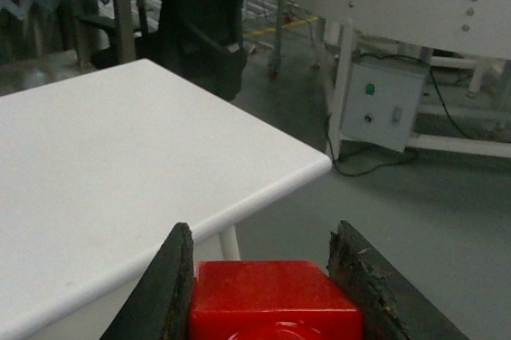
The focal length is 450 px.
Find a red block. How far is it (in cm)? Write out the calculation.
Position in the image: (275, 324)
Endpoints: (189, 330), (362, 330)
Size in the image = 362 - 189 = 173 px
Real size: about 3.1 cm
Depth = focal length * real size / size in the image = 450 * 3.1 / 173 = 8.1 cm
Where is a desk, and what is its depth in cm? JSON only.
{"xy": [25, 200], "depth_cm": 54.2}
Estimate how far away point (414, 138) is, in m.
1.823
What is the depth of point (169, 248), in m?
0.086
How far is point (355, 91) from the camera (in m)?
1.707
